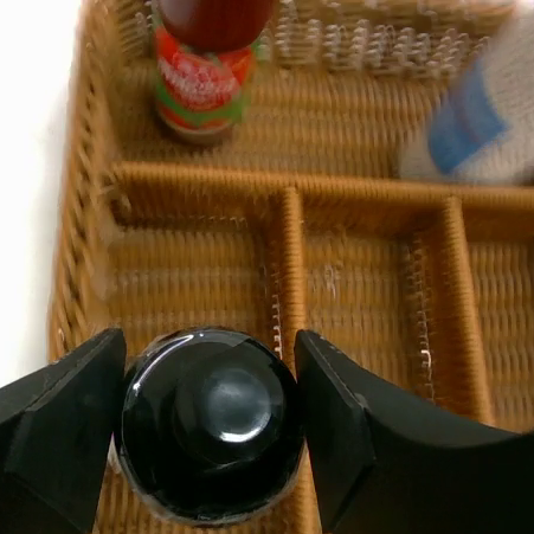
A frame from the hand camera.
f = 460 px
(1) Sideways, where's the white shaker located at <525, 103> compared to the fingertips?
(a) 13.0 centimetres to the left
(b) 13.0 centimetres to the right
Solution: b
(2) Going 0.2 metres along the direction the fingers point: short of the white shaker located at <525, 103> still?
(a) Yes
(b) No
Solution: b
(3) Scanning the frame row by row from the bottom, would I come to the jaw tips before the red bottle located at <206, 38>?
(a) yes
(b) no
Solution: a
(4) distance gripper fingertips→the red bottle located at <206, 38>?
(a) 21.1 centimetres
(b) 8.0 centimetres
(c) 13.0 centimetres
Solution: c
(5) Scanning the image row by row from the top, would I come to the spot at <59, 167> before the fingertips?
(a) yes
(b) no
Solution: a
